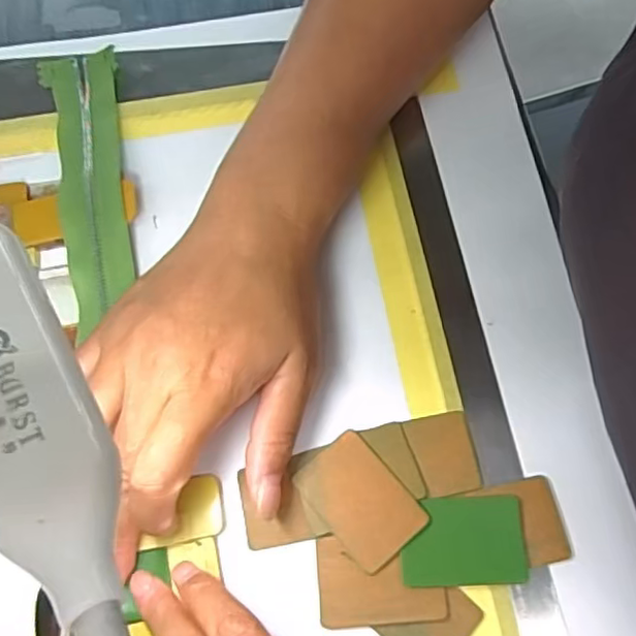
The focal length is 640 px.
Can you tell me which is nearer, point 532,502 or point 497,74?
point 532,502

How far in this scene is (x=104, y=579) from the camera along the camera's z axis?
116mm

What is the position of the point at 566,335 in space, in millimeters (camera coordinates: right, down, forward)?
(115, 8, 298)

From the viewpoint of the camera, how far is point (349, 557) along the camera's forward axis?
26.8cm

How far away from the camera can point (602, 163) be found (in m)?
0.221

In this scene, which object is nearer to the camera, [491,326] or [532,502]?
[532,502]

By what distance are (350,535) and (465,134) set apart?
0.213m

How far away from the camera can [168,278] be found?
10.84 inches

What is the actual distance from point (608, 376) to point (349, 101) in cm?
16.3

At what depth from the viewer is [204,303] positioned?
0.261 meters

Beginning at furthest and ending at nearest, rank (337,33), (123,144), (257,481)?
1. (123,144)
2. (337,33)
3. (257,481)

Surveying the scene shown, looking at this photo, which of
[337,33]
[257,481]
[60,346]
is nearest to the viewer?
[60,346]

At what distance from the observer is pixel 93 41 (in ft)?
1.212

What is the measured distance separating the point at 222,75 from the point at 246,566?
25.8cm

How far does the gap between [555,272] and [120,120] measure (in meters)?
0.240

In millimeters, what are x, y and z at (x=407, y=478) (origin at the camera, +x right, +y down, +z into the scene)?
(39, 70, 279)

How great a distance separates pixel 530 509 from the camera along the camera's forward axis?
0.904ft

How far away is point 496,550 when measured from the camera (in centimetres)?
26.8

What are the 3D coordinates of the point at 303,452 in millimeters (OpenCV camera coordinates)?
(-7, 60, 288)

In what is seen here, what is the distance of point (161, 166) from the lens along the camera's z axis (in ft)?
1.117

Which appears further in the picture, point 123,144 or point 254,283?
point 123,144

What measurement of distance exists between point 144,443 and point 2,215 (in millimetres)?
159

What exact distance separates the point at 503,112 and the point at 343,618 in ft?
0.863
